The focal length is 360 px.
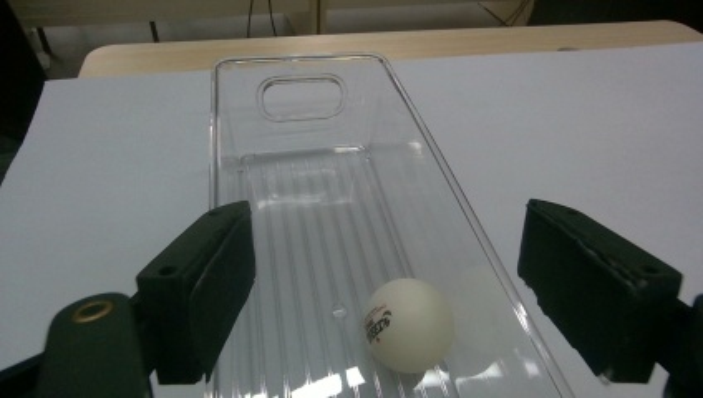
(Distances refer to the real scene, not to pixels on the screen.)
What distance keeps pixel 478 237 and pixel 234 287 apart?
90mm

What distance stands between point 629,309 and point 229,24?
1794mm

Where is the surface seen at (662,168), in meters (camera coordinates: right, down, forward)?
(0.247, -0.025, 0.284)

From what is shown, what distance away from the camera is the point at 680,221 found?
250 millimetres

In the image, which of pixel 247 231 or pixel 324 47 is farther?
pixel 324 47

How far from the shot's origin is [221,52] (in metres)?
0.39

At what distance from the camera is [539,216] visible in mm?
87

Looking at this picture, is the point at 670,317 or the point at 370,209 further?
the point at 370,209

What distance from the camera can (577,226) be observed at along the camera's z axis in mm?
79

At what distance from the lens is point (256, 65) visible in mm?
208

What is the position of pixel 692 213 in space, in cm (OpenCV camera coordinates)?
(24.4, 1.0, 25.6)

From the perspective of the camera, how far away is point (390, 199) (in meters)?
0.24

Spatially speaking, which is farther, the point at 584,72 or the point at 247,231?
the point at 584,72

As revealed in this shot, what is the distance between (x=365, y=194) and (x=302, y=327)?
0.316 ft

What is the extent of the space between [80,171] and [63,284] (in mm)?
86

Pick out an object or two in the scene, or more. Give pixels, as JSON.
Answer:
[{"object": "long clear plastic bin", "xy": [249, 106]}]

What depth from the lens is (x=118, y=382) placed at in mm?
47

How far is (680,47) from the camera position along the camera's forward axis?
1.388 feet
